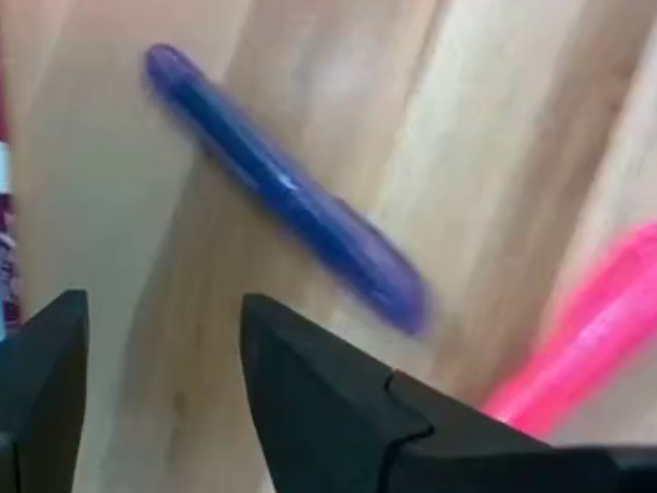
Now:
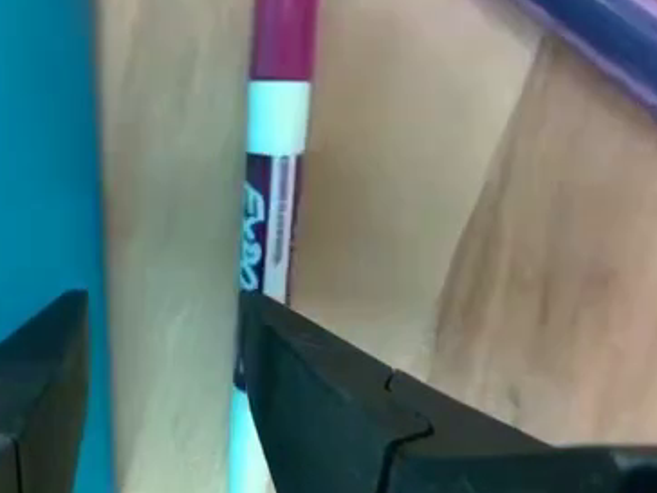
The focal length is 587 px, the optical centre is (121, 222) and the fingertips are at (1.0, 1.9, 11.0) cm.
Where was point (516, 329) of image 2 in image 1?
[182, 350]
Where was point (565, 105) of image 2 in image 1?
[214, 191]
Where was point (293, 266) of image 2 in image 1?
[14, 284]
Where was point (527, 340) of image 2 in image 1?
[189, 358]
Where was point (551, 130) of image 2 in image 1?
[205, 208]
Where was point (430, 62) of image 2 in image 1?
[130, 149]
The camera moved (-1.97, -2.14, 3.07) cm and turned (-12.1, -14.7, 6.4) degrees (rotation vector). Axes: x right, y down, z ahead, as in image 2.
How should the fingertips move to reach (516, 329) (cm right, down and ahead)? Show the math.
Same point in image 1: (182, 350)
Lens distortion: small
Without the rotation = (182, 350) rotated by (12.1, 14.7, -6.4) degrees = (347, 211)
Shift in x = 347 - 516 = -169 px
Pixels from centre = 347 - 121 = 226 px
Depth = (focal length × move right - pixels from centre × move ahead) / shift = (587 × (-1.97) - 226 × 3.07) / (-169) = (-1156.39 - 693.82) / (-169) = -1850.21 / (-169) = 10.9 cm
Right of the camera = (x - centre x) × depth / focal length = (516 - 121) × 10.9 / 587 = 7.3 cm
Down from the camera = (y - centre y) × depth / focal length = (329 - 222) × 10.9 / 587 = 2.0 cm
From the fingertips = (right, down, depth) - fingertips = (7.3, 2.0, 10.9) - (1.0, 1.9, 11.0) = (6.3, 0.1, -0.1) cm
Would closing now pinch that exact spot? no
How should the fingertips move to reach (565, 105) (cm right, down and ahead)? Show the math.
Same point in image 1: (214, 191)
Lens distortion: small
Without the rotation = (214, 191) rotated by (12.1, 14.7, -6.4) degrees = (374, 34)
Shift in x = 374 - 565 = -191 px
Pixels from centre = 374 - 121 = 253 px
Depth = (focal length × move right - pixels from centre × move ahead) / shift = (587 × (-1.97) - 253 × 3.07) / (-191) = (-1156.39 - 776.71) / (-191) = -1933.1 / (-191) = 10.1 cm
Right of the camera = (x - centre x) × depth / focal length = (565 - 121) × 10.1 / 587 = 7.6 cm
Down from the camera = (y - centre y) × depth / focal length = (105 - 222) × 10.1 / 587 = -2.0 cm
From the fingertips = (right, down, depth) - fingertips = (7.6, -2.0, 10.1) - (1.0, 1.9, 11.0) = (6.6, -3.9, -0.9) cm
Would closing now pinch that exact spot? no
